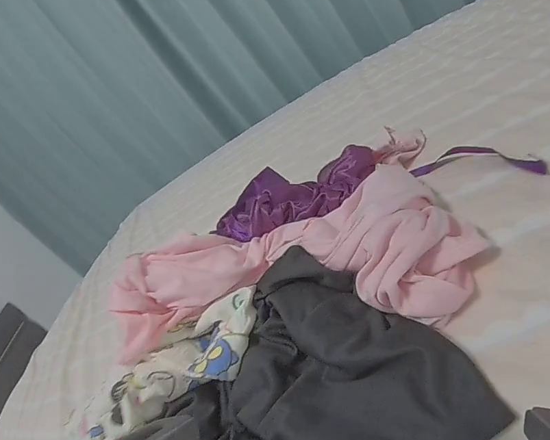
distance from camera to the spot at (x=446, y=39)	0.678 m
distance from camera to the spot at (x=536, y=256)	0.204 m
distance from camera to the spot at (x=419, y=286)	0.222 m
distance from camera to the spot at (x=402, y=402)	0.183 m
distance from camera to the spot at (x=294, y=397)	0.235 m
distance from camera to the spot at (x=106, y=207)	2.046 m
